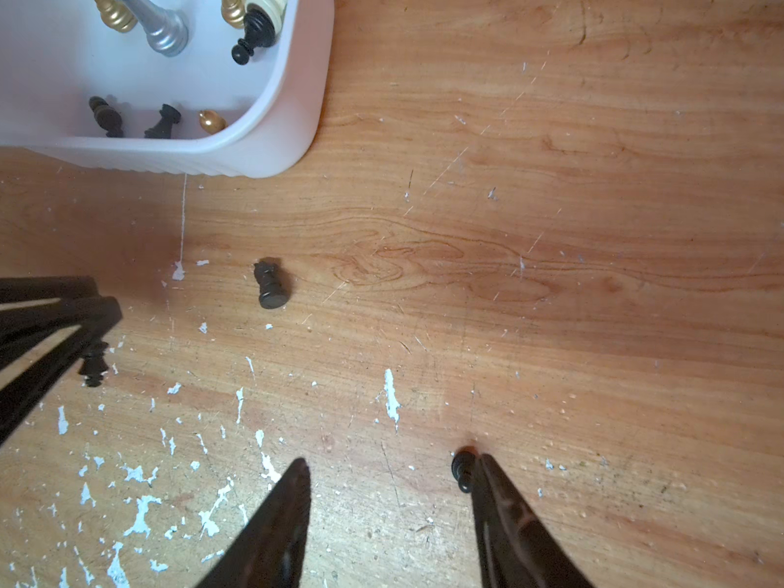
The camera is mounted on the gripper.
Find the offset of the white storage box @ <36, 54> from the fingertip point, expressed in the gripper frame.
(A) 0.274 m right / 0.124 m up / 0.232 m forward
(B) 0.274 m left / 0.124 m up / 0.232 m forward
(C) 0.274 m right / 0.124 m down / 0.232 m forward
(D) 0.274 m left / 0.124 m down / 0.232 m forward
(B) 0.274 m left / 0.124 m up / 0.232 m forward

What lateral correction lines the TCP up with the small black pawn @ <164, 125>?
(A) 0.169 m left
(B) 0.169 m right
(A) 0.169 m left

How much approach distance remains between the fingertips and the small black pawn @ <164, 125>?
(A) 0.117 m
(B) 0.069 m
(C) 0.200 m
(C) 0.200 m

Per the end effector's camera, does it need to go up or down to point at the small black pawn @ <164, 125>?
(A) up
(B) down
(A) up

